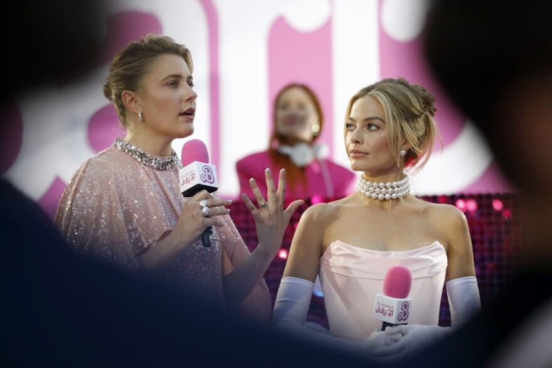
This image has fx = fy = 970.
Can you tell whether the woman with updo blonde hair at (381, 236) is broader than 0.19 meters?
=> Yes
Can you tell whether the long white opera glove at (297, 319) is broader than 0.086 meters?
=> Yes
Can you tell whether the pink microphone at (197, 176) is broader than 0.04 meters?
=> Yes
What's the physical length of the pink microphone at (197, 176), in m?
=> 0.24 meters
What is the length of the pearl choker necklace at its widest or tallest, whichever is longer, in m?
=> 0.14 meters
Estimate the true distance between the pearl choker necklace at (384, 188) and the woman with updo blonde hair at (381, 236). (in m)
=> 0.13 meters
